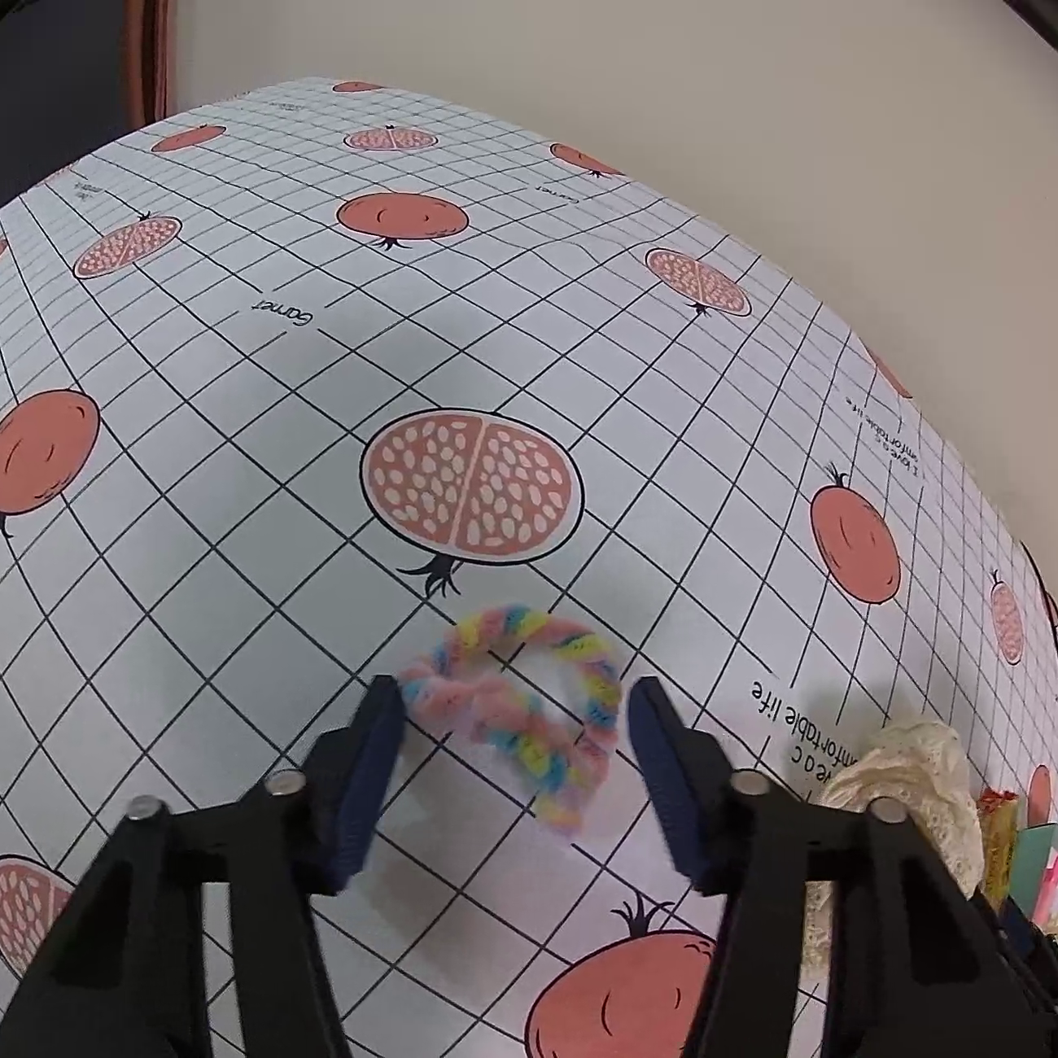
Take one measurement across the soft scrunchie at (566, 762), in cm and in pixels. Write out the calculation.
Physical size ≈ 4.0 cm
Edge pixels: (492, 745), (586, 628)
Size in pixels = √((586 - 492)² + (745 - 628)²) = 150 px
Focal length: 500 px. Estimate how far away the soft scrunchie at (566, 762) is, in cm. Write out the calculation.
Depth = focal length · physical size / size in pixels = 500 · 4.0 / 150 = 13.3 cm
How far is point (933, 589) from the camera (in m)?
0.20
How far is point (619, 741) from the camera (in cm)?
13.6
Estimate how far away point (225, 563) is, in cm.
13.0
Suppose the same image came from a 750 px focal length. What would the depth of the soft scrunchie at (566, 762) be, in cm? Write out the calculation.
Depth = focal length · physical size / size in pixels = 750 · 4.0 / 150 = 20.0 cm
